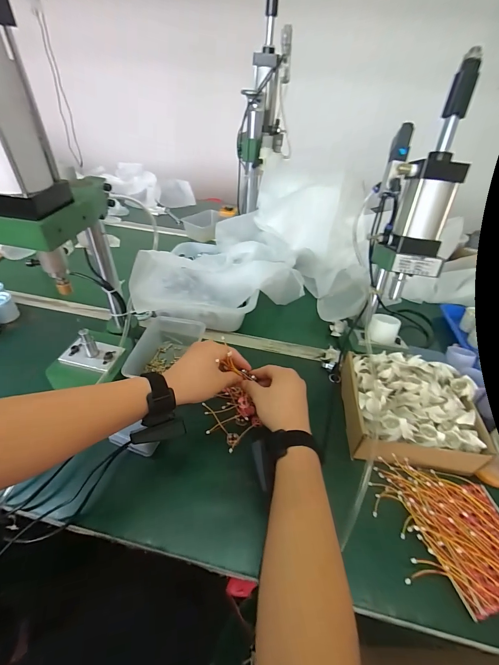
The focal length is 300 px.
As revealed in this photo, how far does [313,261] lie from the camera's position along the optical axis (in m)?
0.854

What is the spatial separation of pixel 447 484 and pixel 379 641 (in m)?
0.531

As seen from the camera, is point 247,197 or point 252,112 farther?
point 247,197

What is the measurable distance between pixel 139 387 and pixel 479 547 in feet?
1.579

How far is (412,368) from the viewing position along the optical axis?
0.528 metres

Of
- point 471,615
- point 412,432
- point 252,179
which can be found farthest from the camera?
point 252,179

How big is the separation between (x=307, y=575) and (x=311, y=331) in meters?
0.561

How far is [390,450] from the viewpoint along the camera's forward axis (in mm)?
466

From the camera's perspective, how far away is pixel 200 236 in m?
1.104

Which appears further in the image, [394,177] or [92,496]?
[394,177]

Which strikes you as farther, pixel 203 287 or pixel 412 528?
pixel 203 287

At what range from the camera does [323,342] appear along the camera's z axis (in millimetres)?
776

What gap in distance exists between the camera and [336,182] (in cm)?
75.1

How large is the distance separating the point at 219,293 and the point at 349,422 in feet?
1.321

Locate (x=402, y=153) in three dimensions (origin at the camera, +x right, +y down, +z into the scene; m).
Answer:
(0.255, -0.298, 0.503)

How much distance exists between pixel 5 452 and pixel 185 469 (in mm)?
242

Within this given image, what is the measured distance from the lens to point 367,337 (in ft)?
2.066

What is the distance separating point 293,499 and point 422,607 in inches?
7.90

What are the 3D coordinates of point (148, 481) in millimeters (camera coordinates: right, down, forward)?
(-153, 225, 457)

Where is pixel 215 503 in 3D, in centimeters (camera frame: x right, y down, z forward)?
(-4.9, 24.7, 43.7)

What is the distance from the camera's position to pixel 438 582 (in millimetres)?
377

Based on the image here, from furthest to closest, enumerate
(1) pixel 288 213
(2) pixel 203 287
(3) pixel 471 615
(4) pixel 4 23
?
(1) pixel 288 213, (2) pixel 203 287, (3) pixel 471 615, (4) pixel 4 23

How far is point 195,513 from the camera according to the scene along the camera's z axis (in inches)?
16.82
